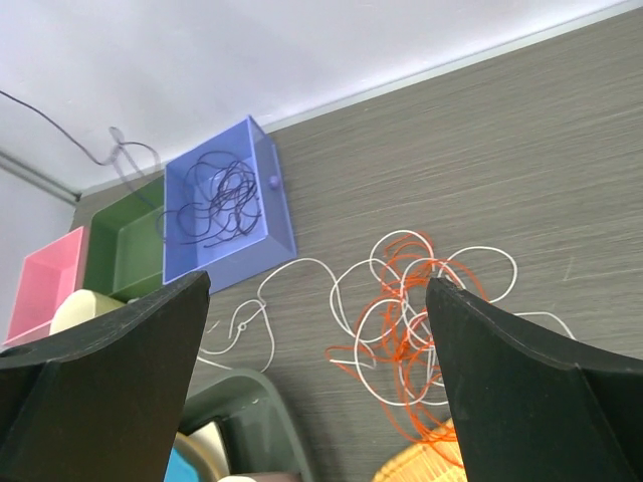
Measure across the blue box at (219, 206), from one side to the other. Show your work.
Actual size ≈ 18.1 cm
Edges: (165, 218), (284, 193)
Apparent size = √((284 − 165)² + (218 − 193)²) = 122 px
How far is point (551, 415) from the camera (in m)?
0.069
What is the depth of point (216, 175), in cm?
66.8
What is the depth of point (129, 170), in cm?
83.0
